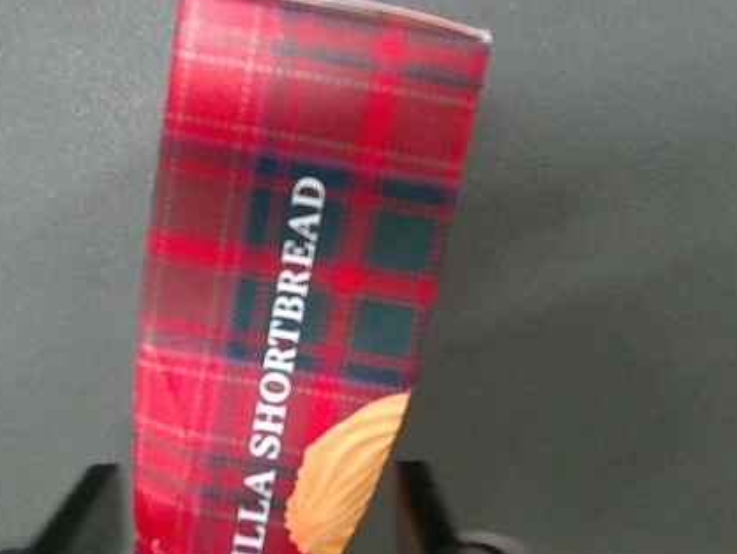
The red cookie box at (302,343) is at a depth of 4 inches.
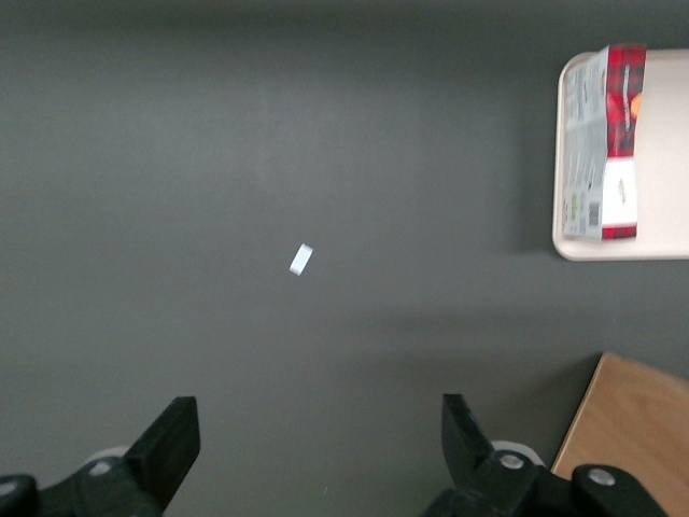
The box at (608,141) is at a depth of 19 inches.
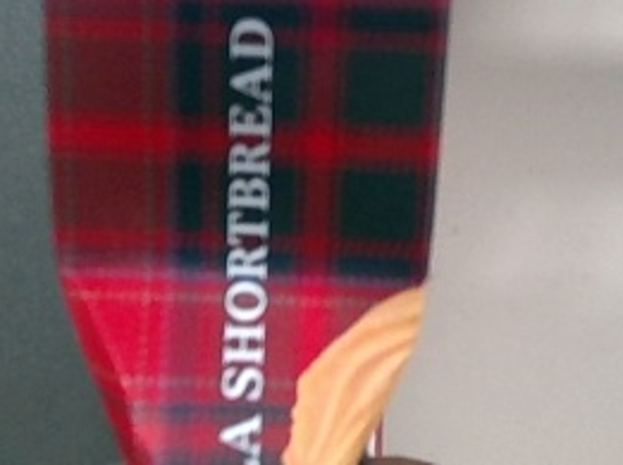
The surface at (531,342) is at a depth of 9 inches.
